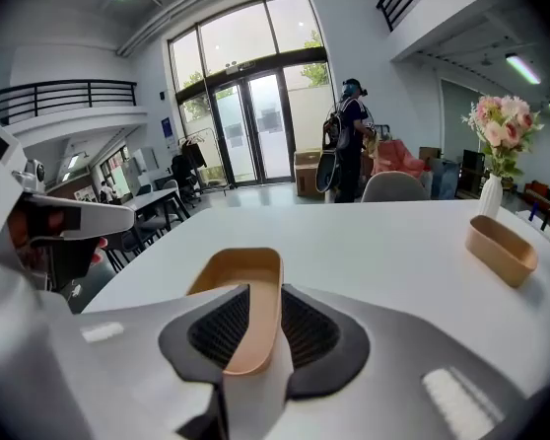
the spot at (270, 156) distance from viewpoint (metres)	3.2
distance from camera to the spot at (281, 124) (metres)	2.8
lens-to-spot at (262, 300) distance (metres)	0.2
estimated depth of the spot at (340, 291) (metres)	0.2
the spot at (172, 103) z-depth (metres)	2.5
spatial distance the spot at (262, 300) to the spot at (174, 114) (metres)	4.3
